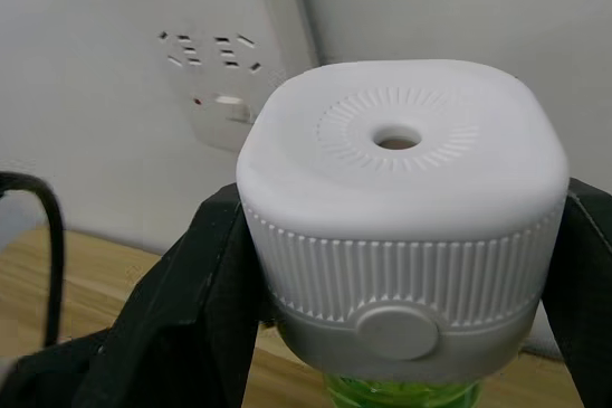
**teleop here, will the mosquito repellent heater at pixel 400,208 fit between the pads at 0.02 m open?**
no

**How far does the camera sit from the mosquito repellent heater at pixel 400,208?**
0.061 m

